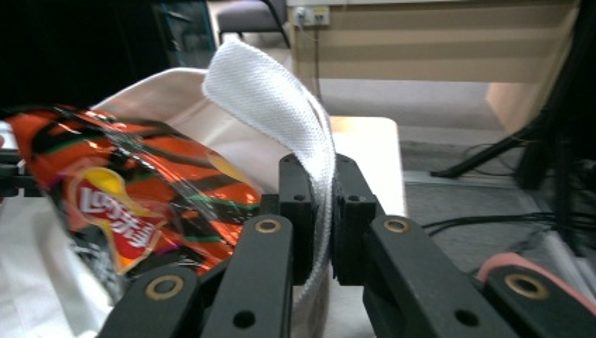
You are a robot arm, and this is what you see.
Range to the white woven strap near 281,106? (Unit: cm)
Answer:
Roughly 10.5 cm.
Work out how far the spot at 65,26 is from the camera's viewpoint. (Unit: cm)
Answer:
Roughly 133.5 cm.
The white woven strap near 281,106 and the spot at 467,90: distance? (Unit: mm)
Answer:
Roughly 2447 mm.
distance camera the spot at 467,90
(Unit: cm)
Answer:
Roughly 216.1 cm.
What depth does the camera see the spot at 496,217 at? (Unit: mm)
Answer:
Roughly 1226 mm.
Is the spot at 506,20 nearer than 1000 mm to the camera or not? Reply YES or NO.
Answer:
NO.
